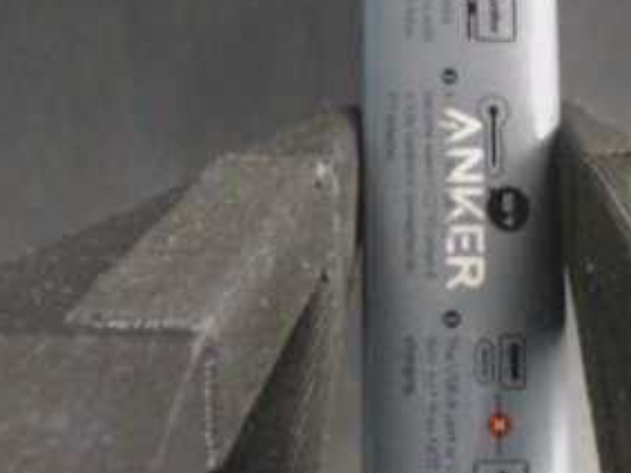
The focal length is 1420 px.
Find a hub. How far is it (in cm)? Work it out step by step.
Location: (458, 7)
Endpoints: (362, 104), (558, 103)
Apparent size = sqrt((558 - 362)**2 + (104 - 103)**2) = 196 px
Real size ~ 2.2 cm
Distance from the camera = focal length * real size / apparent size = 1420 * 2.2 / 196 = 15.9 cm
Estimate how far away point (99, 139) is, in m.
0.238
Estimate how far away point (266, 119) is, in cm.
23.8
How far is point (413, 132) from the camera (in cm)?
15.6
